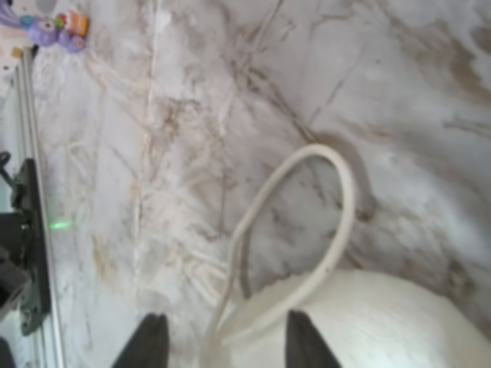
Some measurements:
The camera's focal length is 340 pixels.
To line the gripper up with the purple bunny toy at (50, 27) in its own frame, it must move 1.6 centimeters up.
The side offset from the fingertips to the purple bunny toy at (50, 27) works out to 19.6 centimeters left.
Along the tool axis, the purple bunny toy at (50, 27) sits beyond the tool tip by 32.1 centimeters.
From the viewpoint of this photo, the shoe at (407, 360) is 10.1 centimeters away.
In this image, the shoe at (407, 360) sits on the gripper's right.
